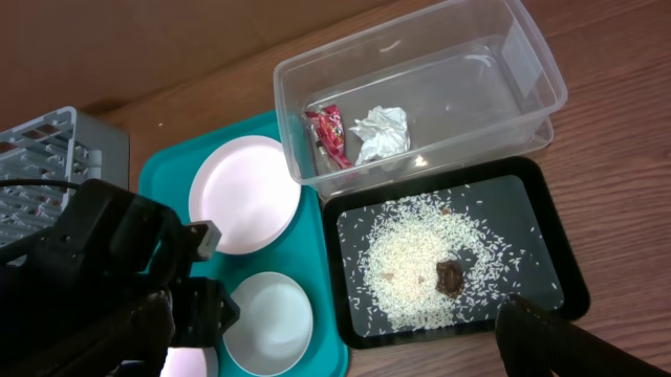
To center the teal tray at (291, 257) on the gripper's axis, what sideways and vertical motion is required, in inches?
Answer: 2.3 inches left; 8.6 inches down
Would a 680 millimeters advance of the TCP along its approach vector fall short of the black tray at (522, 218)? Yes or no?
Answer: No
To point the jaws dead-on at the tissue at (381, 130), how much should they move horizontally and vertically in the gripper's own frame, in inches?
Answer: 2.4 inches right; 1.8 inches down
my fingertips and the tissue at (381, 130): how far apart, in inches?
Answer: 14.7 inches
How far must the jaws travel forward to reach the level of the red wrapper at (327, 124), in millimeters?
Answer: 430 millimeters
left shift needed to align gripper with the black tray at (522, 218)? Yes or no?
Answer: No
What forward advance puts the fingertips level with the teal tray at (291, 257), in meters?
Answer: 0.324 meters
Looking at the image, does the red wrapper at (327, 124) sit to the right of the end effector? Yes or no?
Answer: No
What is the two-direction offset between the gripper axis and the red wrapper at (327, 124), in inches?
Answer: 0.4 inches left; 2.2 inches down
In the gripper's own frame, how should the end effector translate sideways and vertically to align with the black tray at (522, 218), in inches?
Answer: 9.1 inches right; 5.3 inches down
